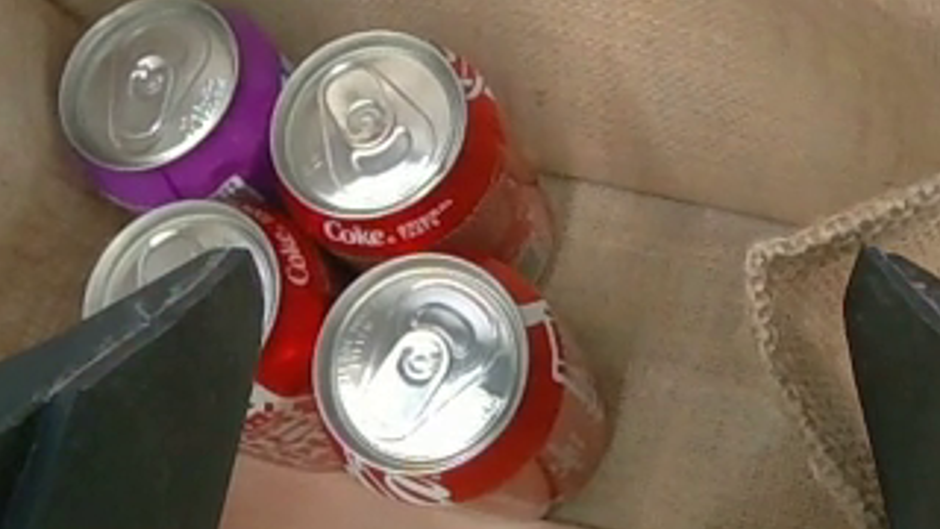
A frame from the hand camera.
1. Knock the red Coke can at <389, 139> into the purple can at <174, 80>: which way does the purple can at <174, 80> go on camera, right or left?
left
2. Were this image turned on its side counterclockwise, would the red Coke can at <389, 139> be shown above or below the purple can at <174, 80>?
above
